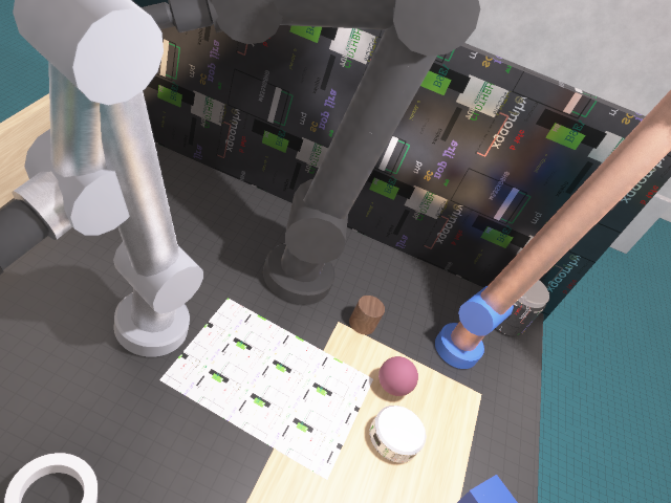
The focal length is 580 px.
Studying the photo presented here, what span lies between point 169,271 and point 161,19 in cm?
36.4

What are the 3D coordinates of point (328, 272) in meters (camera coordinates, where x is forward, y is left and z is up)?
(1.120, 0.014, -0.042)

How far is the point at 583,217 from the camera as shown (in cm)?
84.2

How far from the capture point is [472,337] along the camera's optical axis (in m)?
1.057

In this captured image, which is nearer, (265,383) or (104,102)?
(104,102)

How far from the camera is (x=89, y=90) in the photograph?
49.7cm

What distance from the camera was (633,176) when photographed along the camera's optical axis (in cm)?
78.3

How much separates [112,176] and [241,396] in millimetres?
436

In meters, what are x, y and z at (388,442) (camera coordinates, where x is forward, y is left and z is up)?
(0.896, -0.080, -0.294)

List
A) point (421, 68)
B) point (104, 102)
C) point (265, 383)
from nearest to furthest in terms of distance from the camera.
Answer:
point (104, 102)
point (421, 68)
point (265, 383)

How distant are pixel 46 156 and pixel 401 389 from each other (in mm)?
641

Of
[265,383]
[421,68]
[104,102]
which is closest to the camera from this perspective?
[104,102]

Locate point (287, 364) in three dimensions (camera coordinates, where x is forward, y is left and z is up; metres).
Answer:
(0.983, 0.082, -0.192)

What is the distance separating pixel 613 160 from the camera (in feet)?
2.593

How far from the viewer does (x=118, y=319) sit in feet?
2.962

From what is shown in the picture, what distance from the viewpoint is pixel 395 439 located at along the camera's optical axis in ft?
2.964

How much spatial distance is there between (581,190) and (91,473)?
0.770 m

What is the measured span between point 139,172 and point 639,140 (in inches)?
24.29

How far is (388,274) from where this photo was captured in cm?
122.2

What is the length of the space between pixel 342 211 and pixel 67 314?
48.2 centimetres

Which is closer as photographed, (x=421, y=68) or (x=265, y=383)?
(x=421, y=68)

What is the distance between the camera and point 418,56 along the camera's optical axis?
2.547 feet
